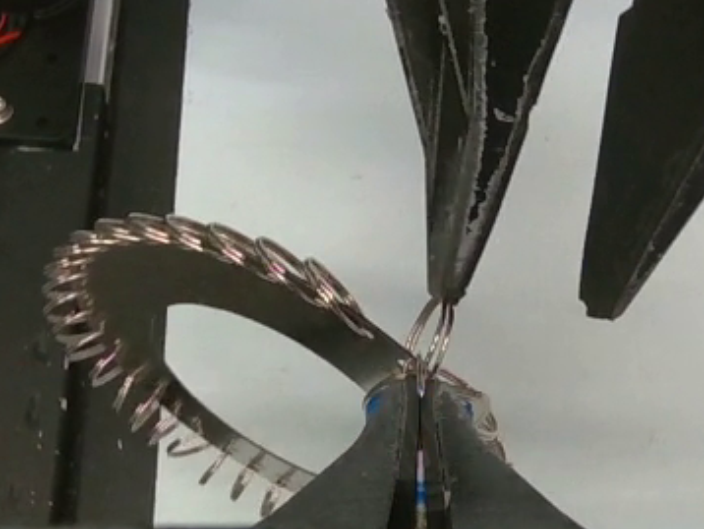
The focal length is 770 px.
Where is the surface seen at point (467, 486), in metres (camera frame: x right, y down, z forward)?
(0.014, 0.026, 0.089)

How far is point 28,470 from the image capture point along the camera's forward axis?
1.139 feet

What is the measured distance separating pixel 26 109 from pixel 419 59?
0.317 metres

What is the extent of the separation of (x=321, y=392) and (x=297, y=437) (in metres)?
0.026

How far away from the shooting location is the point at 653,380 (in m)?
0.421

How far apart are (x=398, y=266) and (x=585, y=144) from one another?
15.6 cm

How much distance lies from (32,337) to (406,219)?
19.9 cm

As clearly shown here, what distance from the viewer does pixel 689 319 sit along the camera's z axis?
441 millimetres

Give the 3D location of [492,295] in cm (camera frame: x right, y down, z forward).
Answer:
(7.9, 1.8, 42.6)

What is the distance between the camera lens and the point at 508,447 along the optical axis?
1.281ft

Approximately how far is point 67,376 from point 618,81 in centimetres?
30.1

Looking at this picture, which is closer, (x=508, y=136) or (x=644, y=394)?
(x=508, y=136)

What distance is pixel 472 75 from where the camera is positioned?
5.09 inches

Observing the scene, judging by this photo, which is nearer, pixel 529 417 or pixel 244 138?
pixel 529 417

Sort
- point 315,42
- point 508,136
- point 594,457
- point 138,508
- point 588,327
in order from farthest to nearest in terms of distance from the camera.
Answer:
point 315,42
point 588,327
point 594,457
point 138,508
point 508,136

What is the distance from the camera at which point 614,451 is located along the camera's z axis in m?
0.399

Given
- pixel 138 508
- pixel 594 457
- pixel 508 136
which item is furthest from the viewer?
pixel 594 457

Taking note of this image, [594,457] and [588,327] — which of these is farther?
[588,327]

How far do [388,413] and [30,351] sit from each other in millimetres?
294

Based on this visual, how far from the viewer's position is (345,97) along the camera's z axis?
0.463 metres

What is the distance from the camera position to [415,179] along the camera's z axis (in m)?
0.446

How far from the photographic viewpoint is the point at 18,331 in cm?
37.2

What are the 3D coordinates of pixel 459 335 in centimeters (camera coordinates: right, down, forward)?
(5.8, 3.8, 41.3)
